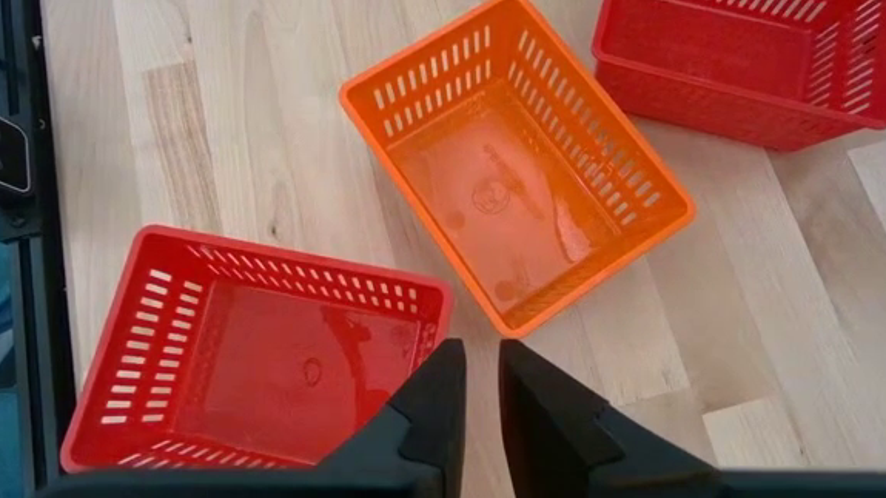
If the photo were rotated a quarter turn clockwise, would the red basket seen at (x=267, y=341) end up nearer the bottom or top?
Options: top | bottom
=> top
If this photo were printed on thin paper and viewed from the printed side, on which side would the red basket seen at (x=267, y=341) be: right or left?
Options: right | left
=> left
